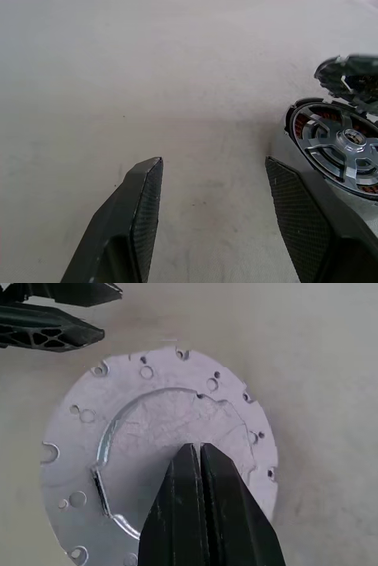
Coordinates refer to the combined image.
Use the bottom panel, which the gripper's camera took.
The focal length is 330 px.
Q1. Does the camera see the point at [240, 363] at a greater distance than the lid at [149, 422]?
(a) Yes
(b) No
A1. a

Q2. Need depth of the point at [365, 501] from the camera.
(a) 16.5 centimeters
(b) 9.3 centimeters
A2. a

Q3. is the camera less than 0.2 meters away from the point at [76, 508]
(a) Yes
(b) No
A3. a

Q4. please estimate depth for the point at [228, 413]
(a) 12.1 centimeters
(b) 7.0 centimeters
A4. a

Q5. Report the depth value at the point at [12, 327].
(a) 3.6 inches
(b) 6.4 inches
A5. b

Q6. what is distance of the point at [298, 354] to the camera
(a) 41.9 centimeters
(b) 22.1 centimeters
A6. b

